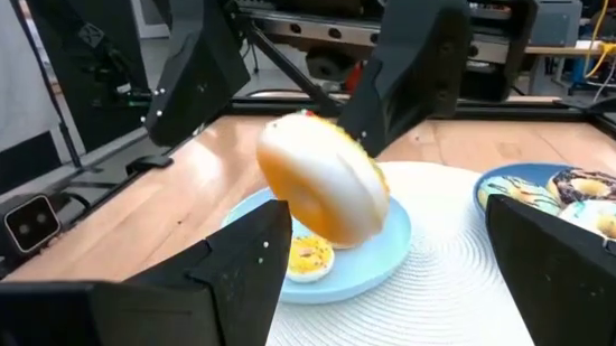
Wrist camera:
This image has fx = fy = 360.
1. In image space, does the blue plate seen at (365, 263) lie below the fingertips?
yes
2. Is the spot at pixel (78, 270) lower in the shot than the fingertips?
yes
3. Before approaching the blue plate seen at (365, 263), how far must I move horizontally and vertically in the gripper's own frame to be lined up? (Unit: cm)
0.1 left, 15.4 down
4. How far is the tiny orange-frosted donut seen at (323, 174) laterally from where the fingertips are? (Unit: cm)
2.0 left
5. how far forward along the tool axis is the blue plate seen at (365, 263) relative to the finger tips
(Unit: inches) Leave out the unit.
6.6
